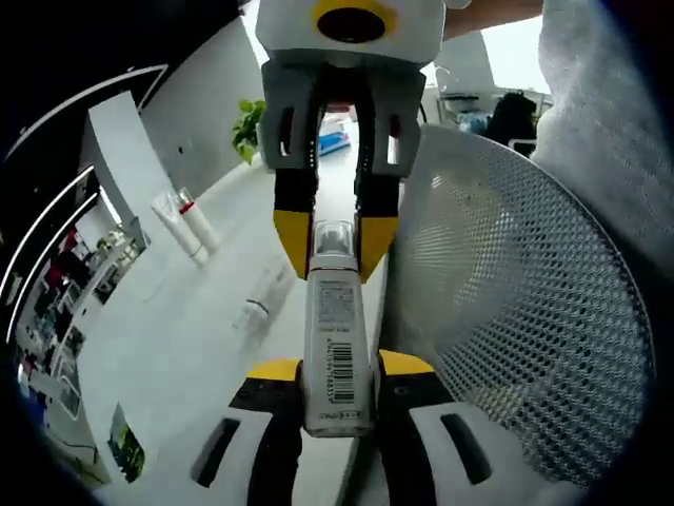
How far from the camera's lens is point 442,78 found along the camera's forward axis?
4.591 feet

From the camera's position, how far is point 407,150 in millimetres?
106

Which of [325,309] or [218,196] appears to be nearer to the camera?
[325,309]

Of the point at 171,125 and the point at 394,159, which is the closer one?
the point at 394,159

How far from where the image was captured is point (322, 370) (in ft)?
0.261

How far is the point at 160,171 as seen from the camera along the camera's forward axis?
81.08 inches

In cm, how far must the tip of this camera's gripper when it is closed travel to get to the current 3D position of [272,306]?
16.3

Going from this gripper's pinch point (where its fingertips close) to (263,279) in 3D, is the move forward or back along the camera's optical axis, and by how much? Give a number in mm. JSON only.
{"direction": "forward", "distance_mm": 152}

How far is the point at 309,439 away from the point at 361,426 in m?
0.125

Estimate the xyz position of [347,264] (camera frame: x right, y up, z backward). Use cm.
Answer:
(0.3, -0.6, -11.9)

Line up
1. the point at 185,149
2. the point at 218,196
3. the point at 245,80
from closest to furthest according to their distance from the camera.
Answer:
1. the point at 218,196
2. the point at 245,80
3. the point at 185,149

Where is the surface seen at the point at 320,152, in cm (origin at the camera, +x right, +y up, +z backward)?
(-7.4, 36.4, -75.2)

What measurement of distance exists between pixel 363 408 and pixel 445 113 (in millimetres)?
2018

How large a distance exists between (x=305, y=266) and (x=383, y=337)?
135mm

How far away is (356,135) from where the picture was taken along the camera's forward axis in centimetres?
88.8

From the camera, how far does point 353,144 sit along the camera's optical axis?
766 millimetres

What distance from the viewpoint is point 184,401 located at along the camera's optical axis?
0.183 m

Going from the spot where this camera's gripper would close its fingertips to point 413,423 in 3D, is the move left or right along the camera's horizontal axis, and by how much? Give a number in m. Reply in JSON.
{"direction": "right", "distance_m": 0.025}

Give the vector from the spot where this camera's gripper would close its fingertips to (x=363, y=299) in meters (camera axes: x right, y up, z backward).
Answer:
(0.027, -0.001, -0.116)

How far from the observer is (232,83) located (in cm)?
183.2

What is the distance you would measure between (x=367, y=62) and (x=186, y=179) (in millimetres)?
3707

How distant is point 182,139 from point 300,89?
11.566 feet

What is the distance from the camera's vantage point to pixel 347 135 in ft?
2.459

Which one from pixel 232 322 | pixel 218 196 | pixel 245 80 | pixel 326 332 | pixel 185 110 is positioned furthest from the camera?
pixel 185 110

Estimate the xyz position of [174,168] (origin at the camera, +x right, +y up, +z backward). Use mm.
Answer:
(-2621, 1328, -2602)

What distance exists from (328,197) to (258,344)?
331mm

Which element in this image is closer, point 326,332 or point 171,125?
point 326,332
